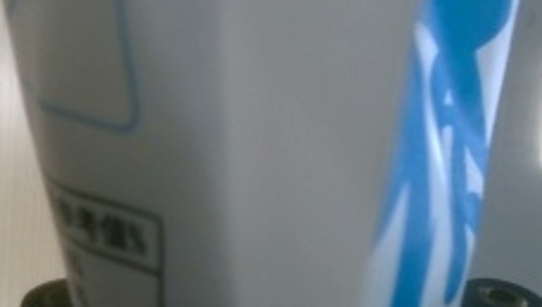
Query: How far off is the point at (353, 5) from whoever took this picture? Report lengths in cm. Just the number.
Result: 4.4
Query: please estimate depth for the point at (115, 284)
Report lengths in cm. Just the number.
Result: 5.2
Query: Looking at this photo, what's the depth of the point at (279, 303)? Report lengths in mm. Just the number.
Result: 51
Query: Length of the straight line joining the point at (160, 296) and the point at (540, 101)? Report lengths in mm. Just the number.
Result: 1548
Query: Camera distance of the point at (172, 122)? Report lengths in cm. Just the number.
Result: 4.4
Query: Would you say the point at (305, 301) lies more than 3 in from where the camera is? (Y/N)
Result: N
